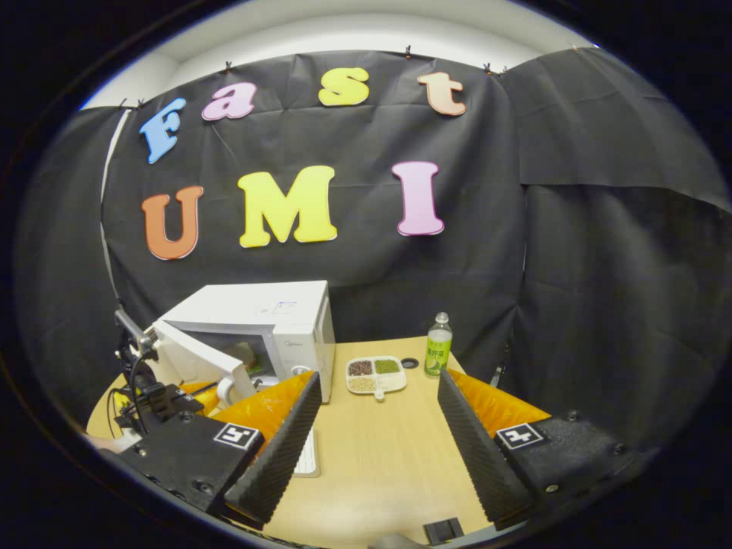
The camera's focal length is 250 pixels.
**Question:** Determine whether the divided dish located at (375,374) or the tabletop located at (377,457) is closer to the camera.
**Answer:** the tabletop

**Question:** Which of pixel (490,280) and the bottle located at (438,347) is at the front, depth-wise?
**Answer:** the bottle located at (438,347)

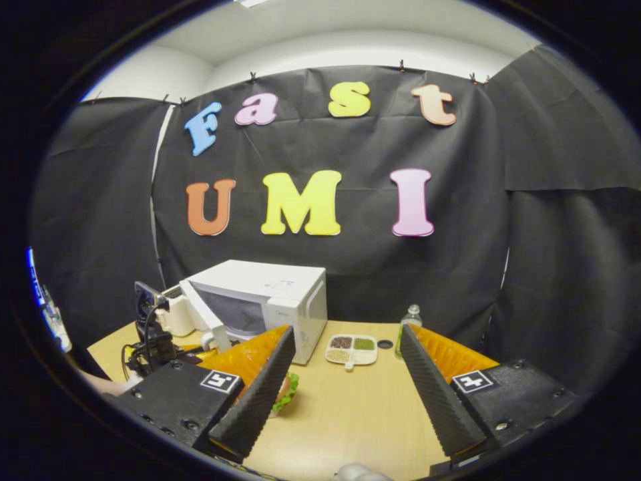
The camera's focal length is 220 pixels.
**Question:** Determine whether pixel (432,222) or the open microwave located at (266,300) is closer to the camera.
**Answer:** the open microwave located at (266,300)

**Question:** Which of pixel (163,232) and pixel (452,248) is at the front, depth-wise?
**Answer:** pixel (452,248)

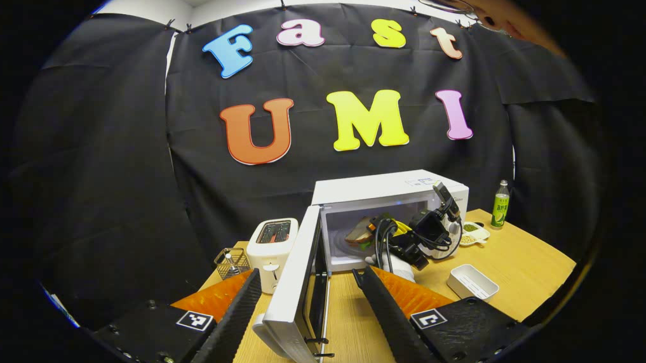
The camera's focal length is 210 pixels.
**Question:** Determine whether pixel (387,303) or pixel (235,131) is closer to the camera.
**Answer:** pixel (387,303)

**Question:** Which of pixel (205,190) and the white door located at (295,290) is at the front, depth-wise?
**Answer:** the white door located at (295,290)

